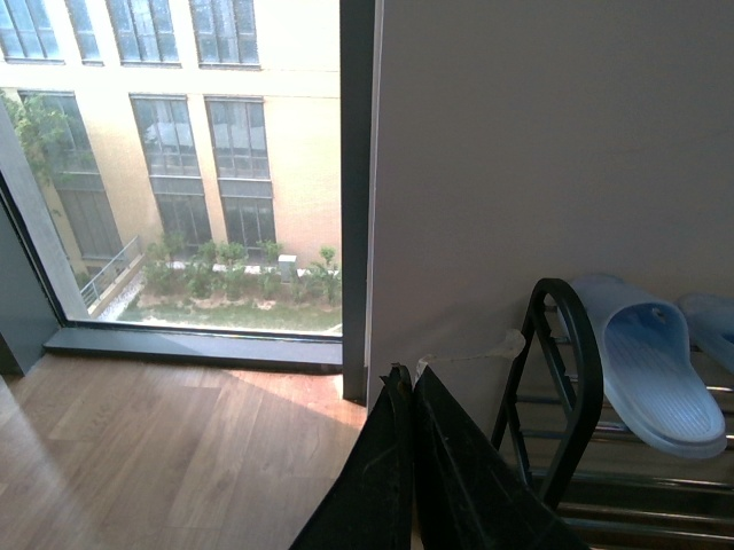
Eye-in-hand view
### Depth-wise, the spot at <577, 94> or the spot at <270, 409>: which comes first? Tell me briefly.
Looks like the spot at <577, 94>.

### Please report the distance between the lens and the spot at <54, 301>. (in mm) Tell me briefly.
Looks like 1121 mm.

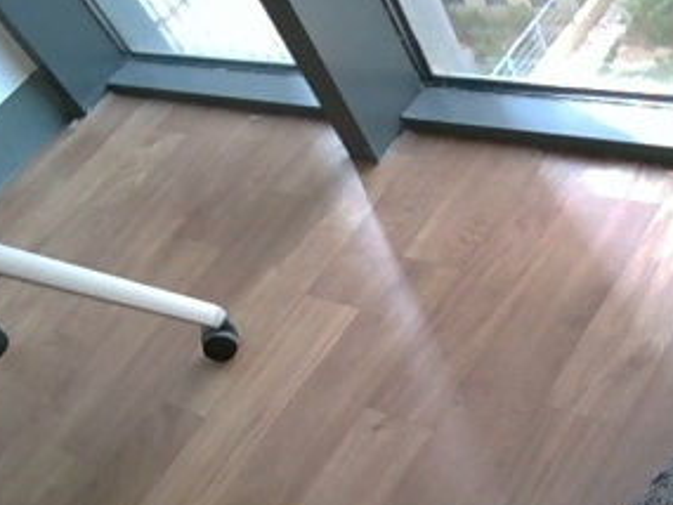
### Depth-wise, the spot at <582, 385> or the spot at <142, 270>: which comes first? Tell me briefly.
Looks like the spot at <582, 385>.

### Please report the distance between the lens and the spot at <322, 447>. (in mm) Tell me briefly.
Looks like 1121 mm.

